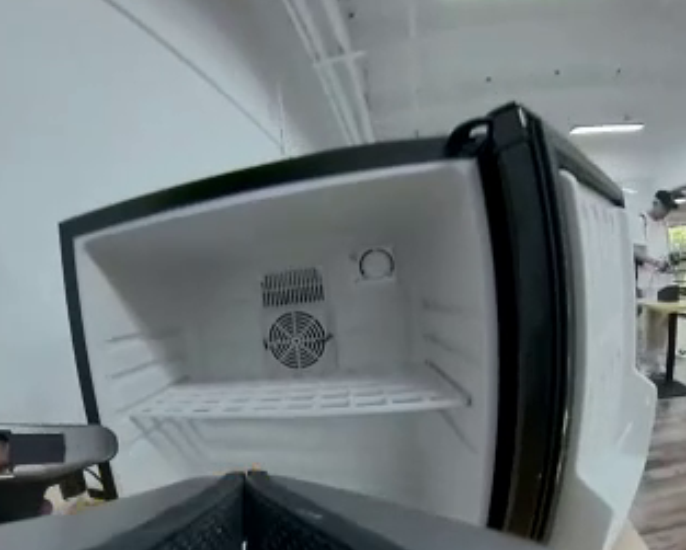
For pixel (533, 182) and pixel (264, 143), whose distance to the camera is larger?
pixel (264, 143)
What is the direct line distance between pixel (264, 143) and pixel (49, 445)?
approx. 185.8 centimeters
i need the depth for pixel (49, 445)
approx. 12.7 centimeters
Pixel (51, 323) or pixel (513, 505): which one is farther away from the camera?
pixel (51, 323)
Any idea how far pixel (318, 1) is from pixel (533, 182)?
approx. 201.8 centimeters
How far from the camera would you say pixel (318, 1) is?
approx. 159.2 centimeters
Work out how far pixel (513, 505) is from pixel (369, 71).
approx. 386.5 centimeters
